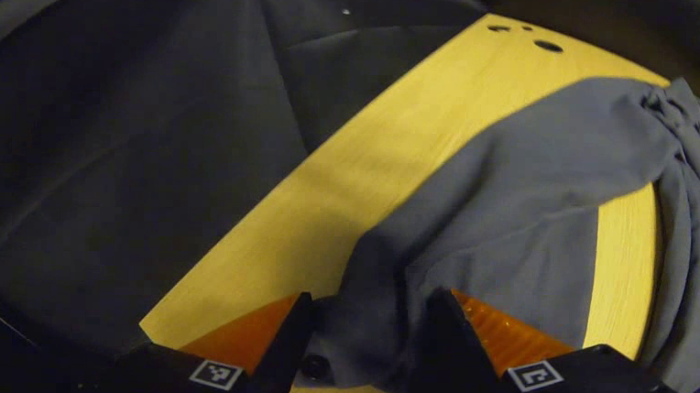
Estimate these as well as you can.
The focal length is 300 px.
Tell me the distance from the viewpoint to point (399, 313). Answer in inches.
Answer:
5.4 in
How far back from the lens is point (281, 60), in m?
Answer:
0.489 m
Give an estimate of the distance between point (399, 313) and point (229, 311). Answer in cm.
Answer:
9.6 cm
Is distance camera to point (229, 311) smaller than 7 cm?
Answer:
no
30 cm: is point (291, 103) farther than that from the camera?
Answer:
yes
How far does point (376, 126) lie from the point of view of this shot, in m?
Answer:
0.235 m
